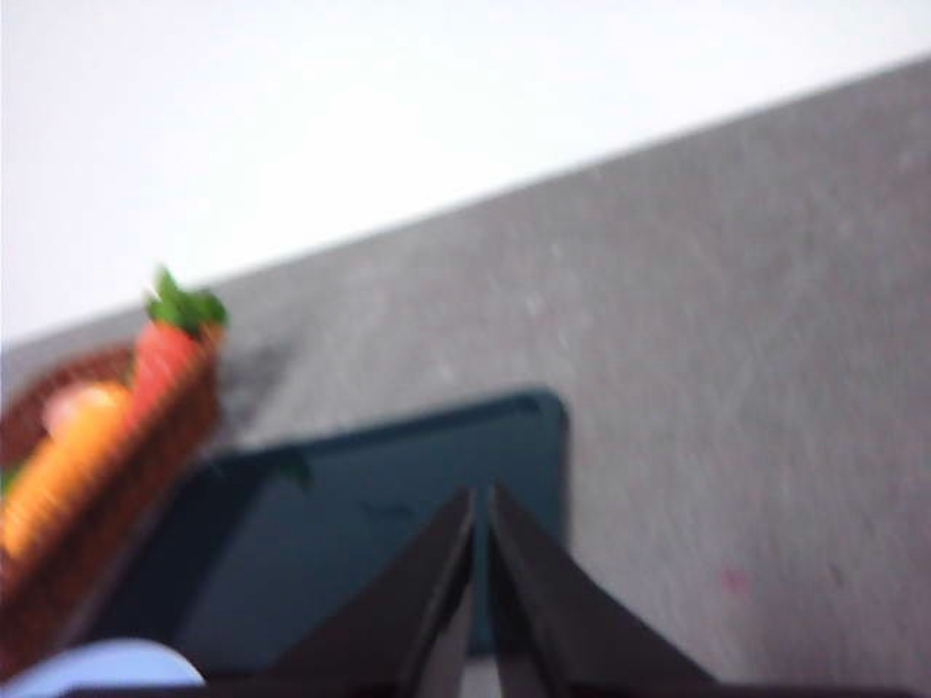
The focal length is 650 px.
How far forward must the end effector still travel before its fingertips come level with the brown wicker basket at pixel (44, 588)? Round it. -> Approx. 7 in.
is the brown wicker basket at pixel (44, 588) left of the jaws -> Yes.
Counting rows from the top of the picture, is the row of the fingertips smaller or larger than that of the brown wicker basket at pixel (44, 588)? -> Smaller.
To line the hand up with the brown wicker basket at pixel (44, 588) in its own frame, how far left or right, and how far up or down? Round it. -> Left by 9 in, down by 7 in.
